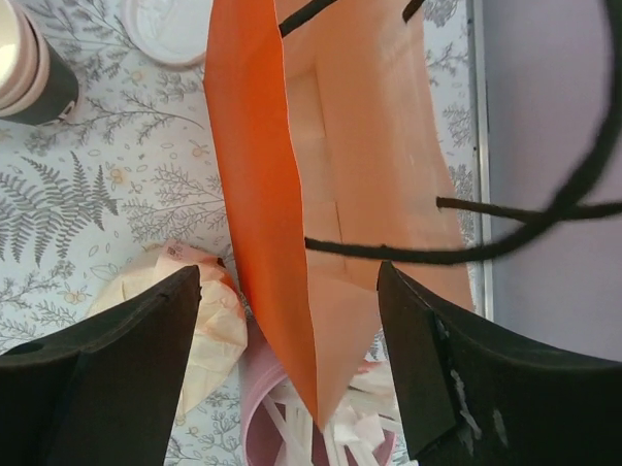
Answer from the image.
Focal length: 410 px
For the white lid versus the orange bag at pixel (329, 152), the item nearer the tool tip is the orange bag.
